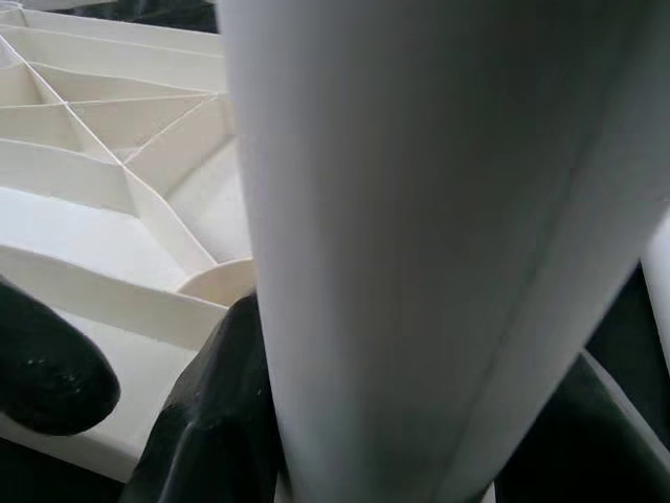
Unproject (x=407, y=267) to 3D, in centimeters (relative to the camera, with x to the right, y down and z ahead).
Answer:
(0.9, 0.3, 4.9)

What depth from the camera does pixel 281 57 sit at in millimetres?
44

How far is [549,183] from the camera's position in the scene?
44 millimetres

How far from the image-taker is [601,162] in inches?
1.70

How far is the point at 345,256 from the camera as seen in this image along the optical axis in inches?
1.98

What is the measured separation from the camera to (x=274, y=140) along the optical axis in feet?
0.161

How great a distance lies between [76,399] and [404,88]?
0.289ft

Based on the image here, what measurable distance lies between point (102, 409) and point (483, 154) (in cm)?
9.2

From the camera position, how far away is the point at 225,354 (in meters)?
0.062

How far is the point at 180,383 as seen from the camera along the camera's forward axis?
6.2cm

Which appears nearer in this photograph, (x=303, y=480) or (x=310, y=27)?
(x=310, y=27)

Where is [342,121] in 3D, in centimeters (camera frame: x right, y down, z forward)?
(0.1, -1.3, 4.4)

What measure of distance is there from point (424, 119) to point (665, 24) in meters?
0.021

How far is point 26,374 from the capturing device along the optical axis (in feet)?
0.265

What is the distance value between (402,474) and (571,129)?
0.152 feet

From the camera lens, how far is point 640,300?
181 mm

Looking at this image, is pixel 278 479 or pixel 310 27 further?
pixel 278 479

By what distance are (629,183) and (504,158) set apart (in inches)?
0.61

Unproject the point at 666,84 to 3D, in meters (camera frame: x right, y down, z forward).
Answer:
(0.031, -0.015, 0.039)
